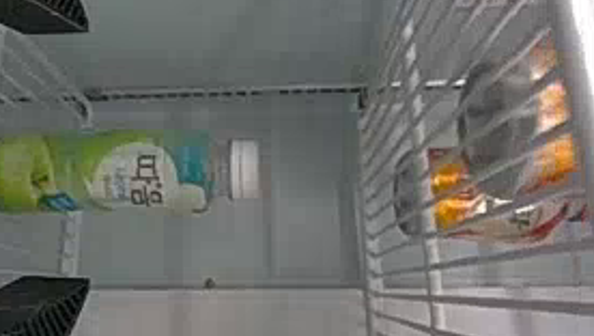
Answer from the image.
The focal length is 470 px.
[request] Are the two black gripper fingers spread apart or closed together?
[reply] They are spread apart.
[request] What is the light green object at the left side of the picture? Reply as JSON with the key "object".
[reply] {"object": "bottle"}
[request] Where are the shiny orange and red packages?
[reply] Behind the white wire bars
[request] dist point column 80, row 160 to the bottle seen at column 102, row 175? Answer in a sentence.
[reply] The distance is about 1.7cm.
